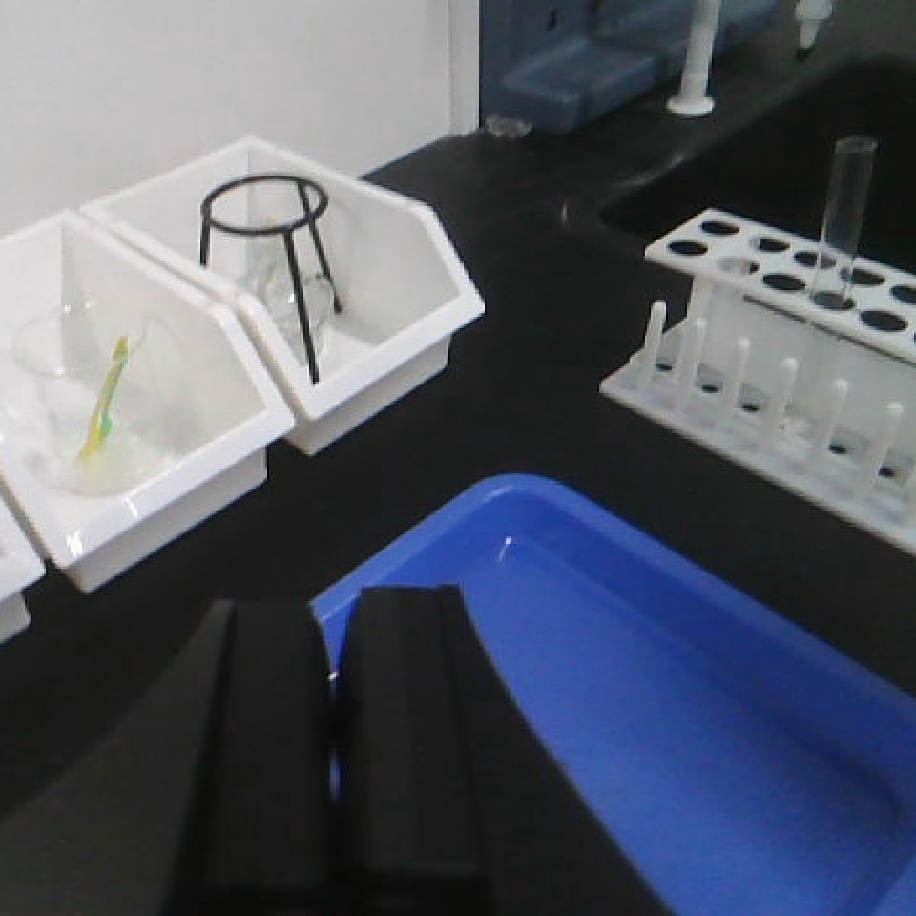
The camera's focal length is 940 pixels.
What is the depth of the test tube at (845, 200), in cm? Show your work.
Actual size: about 9.2 cm
Endpoints: (827, 308), (857, 135)
Size in the image = sqrt((857 - 827)^2 + (308 - 135)^2) = 176 px
Depth = focal length * actual size / size in the image = 940 * 9.2 / 176 = 49.1 cm
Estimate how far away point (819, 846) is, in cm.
39.3
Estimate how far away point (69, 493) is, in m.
0.58
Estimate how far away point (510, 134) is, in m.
0.93
